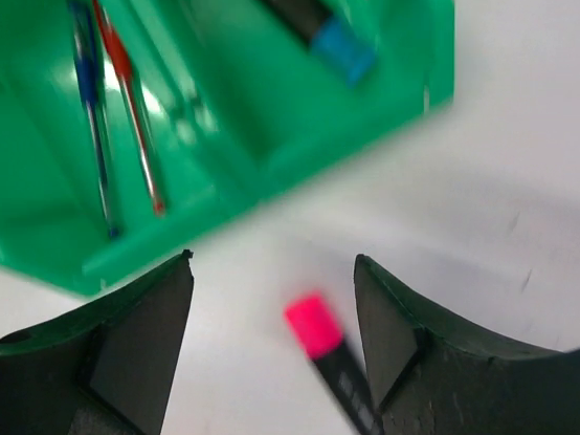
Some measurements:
Please say if the blue cap at [335, 42] is on the left or right of the tool.
=> right
right of the claw: the blue pen at [86, 58]? Reply YES or NO.
=> NO
Which way, and how far, should the hand shift sideways to be centered on the pink cap at [316, 329]? (Unit: inches) A rough figure will do.
=> right by 1
if the hand moves 10 inches straight ahead, does it still fall short of the blue cap at [335, 42]
Reply YES or NO.
=> NO
What advance is still needed to bring the fingertips level with the blue pen at [86, 58]? (Unit: inches) A rough figure will do. Leave out the unit.
=> 6
What is the separation between the fingertips and the green tray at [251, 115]? (Unit: inches) A rough figure will do. Leave out the unit.
=> 5
What forward advance puts the fingertips level with the pink cap at [316, 329]? (Unit: inches) A rough figure will do. Leave out the unit.
=> 1
